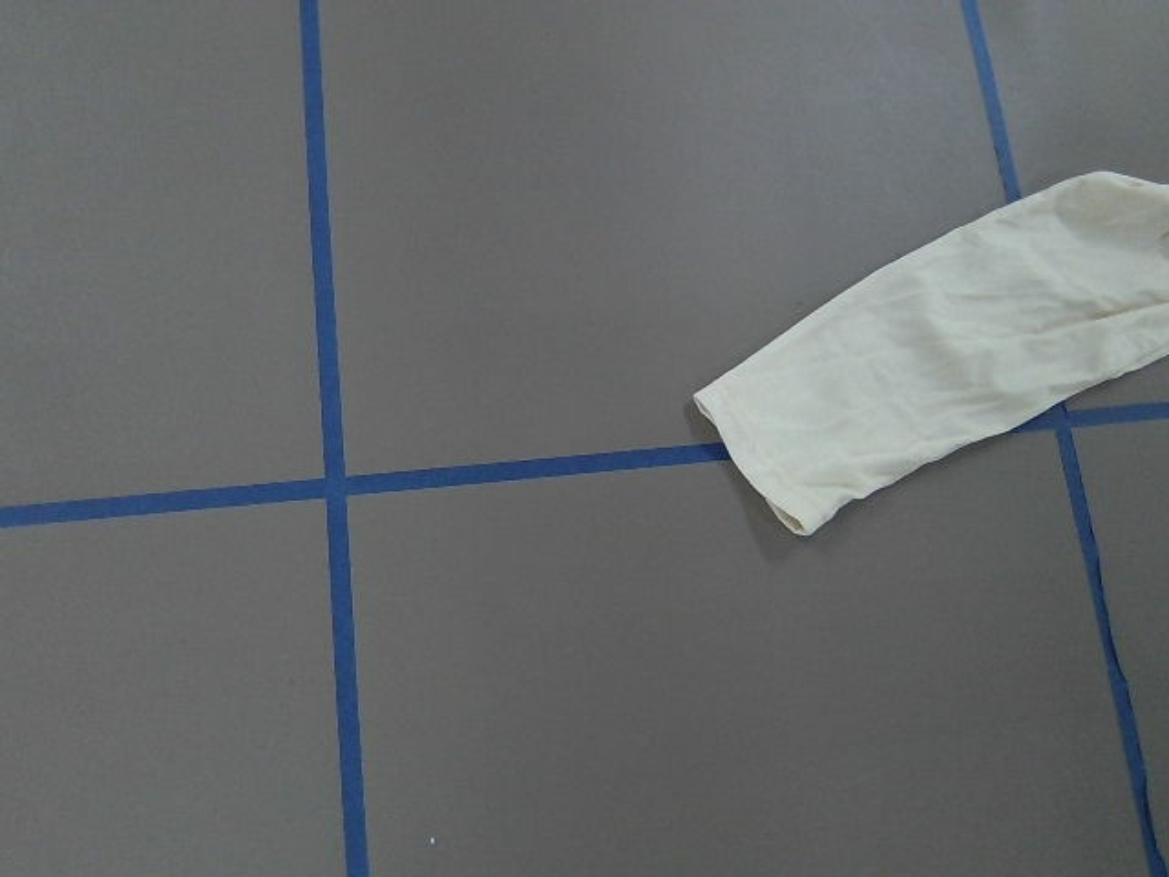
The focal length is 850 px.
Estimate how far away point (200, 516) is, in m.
0.412
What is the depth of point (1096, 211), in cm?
50.0
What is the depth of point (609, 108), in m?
0.482
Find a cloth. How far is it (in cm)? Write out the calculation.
Pixel: (1036, 302)
Edge pixels: (911, 252), (1001, 432)
Span in the image = √((1001 - 911)² + (432 - 252)²) = 201 px
Real span ≈ 11.2 cm
Distance from the camera = focal length · real span / span in the image = 850 · 11.2 / 201 = 47.4 cm
